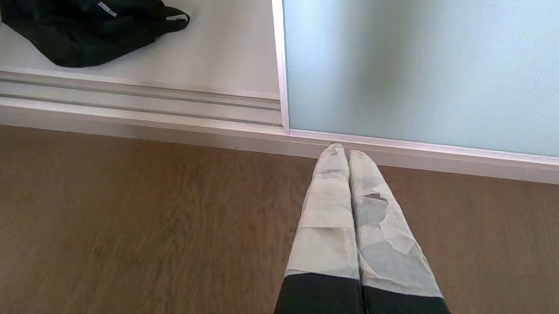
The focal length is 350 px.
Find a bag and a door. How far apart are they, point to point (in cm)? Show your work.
Bag: pixel (82, 20), depth ≈ 76.7 cm
Door: pixel (469, 61), depth ≈ 51.7 cm
Gap across the image ≈ 76.4 cm
Depth gap = 76.7 − 51.7 = 25.0 cm
Straight-line distance = √(gap across the image² + depth gap²) = √(76.4² + 25.0²) = 80.4 cm
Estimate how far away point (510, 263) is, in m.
0.736
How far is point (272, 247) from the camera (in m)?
0.723
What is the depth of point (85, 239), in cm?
71.2
